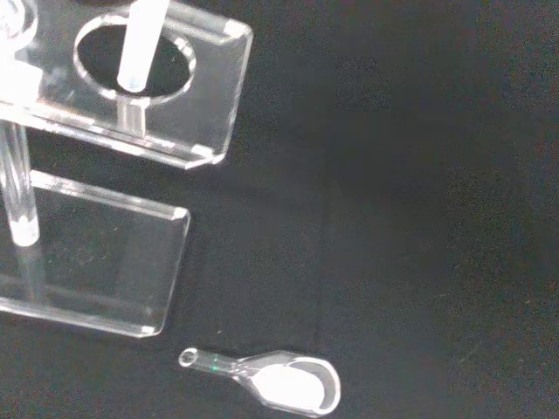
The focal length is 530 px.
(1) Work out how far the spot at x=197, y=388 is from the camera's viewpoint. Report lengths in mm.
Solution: 344 millimetres.
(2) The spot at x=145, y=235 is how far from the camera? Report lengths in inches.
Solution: 15.1 inches.
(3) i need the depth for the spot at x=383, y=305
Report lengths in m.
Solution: 0.416 metres.
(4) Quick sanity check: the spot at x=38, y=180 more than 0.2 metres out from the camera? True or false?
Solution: True.
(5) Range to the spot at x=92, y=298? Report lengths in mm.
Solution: 351 millimetres.
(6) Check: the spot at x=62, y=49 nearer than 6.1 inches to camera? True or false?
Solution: False.
